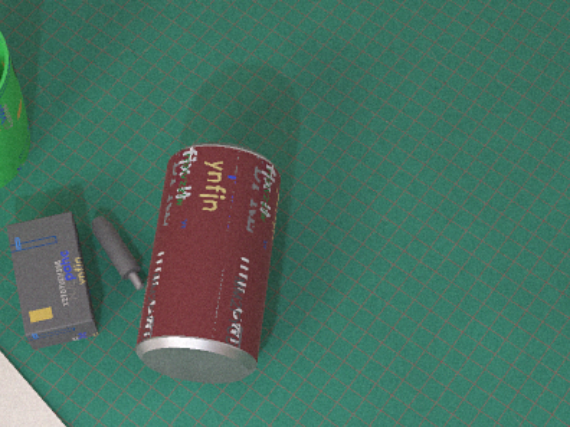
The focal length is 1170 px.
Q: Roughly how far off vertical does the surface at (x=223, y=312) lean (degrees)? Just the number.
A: 65
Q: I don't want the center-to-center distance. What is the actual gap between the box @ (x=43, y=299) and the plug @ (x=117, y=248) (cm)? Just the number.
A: 0.9
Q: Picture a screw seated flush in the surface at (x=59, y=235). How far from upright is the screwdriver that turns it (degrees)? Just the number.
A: 0
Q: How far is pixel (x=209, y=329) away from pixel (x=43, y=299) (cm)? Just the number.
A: 10.7
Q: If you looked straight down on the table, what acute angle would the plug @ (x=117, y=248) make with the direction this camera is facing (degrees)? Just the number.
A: 36
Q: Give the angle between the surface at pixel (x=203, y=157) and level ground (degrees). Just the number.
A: 17
